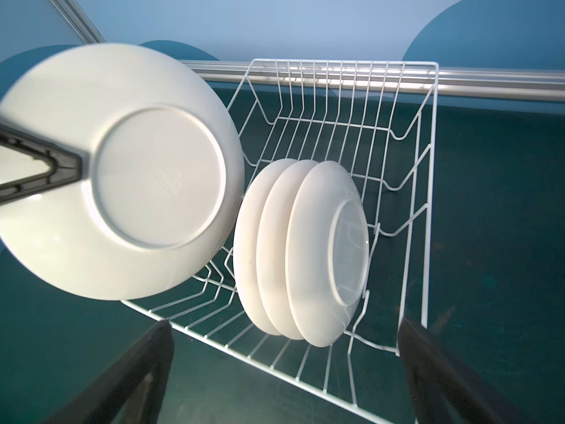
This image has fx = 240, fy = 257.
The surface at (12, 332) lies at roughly 0.435 meters from the camera.
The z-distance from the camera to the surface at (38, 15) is 0.519 meters.
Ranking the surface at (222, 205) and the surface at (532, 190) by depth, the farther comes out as the surface at (532, 190).
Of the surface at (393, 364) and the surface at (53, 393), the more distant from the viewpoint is the surface at (53, 393).
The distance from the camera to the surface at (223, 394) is 0.337 meters.
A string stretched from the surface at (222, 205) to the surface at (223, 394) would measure 0.268 meters.
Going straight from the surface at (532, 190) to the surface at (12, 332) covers 0.900 meters.
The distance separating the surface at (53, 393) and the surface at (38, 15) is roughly 0.740 meters.
